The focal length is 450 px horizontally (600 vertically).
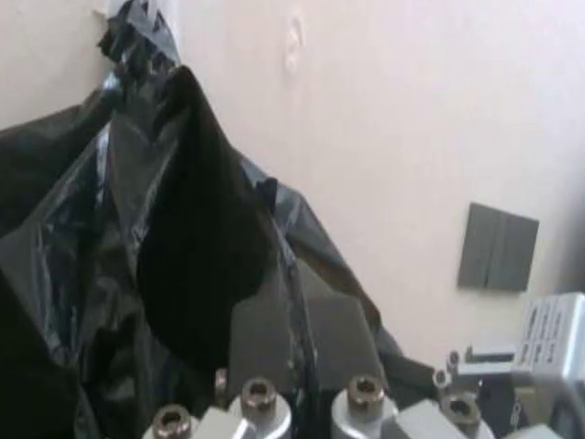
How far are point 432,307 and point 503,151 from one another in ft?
0.643

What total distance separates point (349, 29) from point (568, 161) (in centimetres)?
47.9

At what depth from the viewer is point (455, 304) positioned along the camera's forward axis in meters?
0.631

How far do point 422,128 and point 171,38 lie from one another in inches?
12.86

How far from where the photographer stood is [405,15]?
518 mm

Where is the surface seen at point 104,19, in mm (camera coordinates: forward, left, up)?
(342, 146, 116)

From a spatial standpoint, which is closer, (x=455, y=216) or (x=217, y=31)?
(x=217, y=31)

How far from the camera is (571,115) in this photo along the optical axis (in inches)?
29.23

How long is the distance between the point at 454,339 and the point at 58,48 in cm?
54.9

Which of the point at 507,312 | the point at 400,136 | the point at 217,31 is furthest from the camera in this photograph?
the point at 507,312

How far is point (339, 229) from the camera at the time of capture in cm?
49.8

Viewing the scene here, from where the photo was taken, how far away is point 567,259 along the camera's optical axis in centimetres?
79.9

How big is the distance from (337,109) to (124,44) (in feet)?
0.747

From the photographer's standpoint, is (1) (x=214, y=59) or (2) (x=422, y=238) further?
(2) (x=422, y=238)

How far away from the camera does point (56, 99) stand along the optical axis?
32.9cm

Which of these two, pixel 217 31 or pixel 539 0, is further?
pixel 539 0

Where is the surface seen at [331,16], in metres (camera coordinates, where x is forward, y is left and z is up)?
(0.463, -0.038, 0.152)

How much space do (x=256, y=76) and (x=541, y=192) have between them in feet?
1.684

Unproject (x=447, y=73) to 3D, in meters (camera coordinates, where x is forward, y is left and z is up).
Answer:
(0.568, -0.186, 0.131)

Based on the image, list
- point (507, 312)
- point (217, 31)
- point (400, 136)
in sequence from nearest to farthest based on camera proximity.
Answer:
point (217, 31) → point (400, 136) → point (507, 312)

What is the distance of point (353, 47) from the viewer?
482 millimetres

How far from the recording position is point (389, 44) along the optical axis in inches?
20.08

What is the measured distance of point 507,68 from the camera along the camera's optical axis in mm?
633
